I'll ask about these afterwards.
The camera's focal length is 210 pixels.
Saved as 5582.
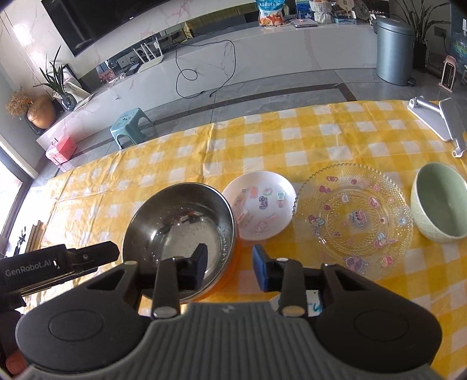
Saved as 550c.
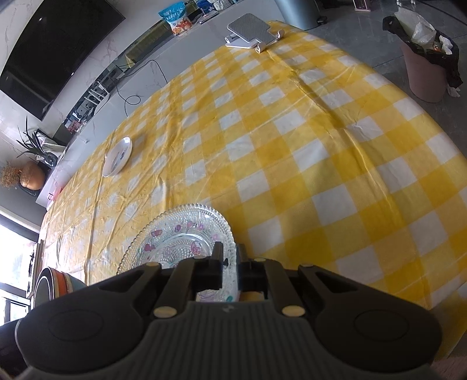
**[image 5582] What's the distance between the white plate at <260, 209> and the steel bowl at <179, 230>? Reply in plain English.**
From the white plate at <260, 209> to the steel bowl at <179, 230> it is 10cm.

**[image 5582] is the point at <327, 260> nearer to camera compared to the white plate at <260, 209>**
yes

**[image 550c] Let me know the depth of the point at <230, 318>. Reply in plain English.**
The camera is separated from the point at <230, 318> by 5cm.

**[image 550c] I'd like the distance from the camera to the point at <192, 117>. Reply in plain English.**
Measured from the camera, the point at <192, 117> is 34cm away.

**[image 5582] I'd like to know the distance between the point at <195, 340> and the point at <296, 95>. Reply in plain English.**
The distance separating the point at <195, 340> and the point at <296, 95> is roughly 124cm.

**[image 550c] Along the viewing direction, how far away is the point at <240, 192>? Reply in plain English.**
The point at <240, 192> appears at a camera distance of 22cm.

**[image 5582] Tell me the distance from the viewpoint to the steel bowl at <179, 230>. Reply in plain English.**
The steel bowl at <179, 230> has a depth from the camera of 22cm.

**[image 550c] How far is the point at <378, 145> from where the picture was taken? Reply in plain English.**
The depth of the point at <378, 145> is 16cm.

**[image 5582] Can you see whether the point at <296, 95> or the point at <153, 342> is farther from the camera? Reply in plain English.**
In terms of distance to the camera, between the point at <296, 95> and the point at <153, 342> the larger belongs to the point at <296, 95>.

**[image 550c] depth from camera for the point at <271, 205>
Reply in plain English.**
Looking through the camera, the point at <271, 205> is about 20cm away.

